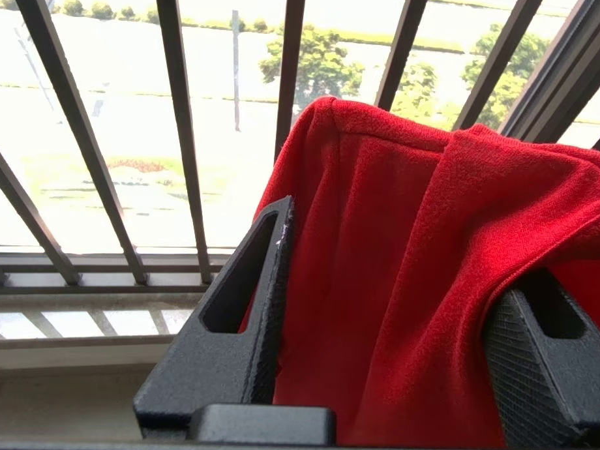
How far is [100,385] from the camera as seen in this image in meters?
1.105

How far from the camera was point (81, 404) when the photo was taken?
1.090 meters

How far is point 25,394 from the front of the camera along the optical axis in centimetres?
110.1

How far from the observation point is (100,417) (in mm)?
1080
